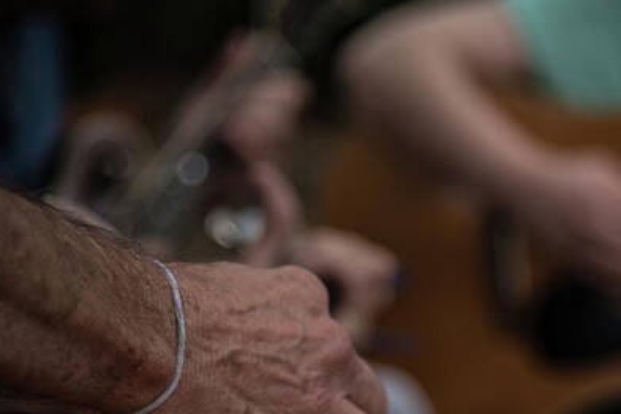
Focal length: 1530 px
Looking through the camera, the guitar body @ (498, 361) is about 1437 millimeters away.
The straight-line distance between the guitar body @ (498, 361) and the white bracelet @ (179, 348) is 724 millimeters.
